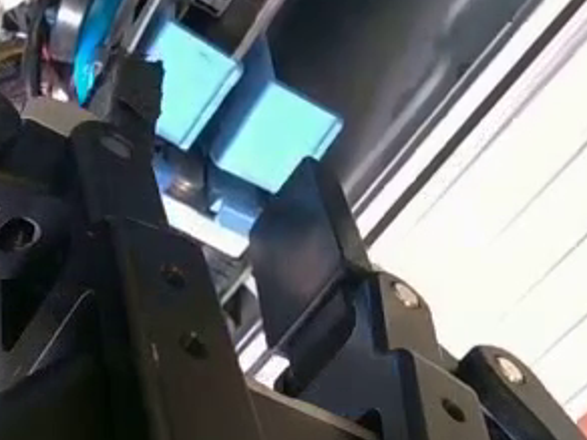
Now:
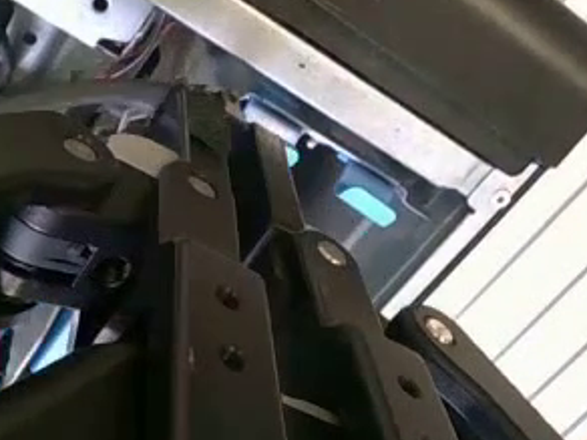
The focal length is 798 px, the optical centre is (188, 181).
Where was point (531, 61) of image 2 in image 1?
out of view
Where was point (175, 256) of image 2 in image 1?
on the gripper
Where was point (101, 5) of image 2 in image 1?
out of view
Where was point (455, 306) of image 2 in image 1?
[571, 143]
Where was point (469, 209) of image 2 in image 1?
out of view
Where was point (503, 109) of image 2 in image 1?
out of view
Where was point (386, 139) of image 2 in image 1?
out of view
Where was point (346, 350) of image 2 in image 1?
on the gripper
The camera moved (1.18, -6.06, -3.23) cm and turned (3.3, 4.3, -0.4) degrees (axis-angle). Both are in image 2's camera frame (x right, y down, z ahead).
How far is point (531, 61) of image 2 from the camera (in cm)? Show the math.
Match in image 1: out of view, so can't triangulate
Depth ≈ 17.6 cm
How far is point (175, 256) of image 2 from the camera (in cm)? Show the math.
Match in image 1: it moves with the camera, so can't triangulate
Depth ≈ 9.6 cm
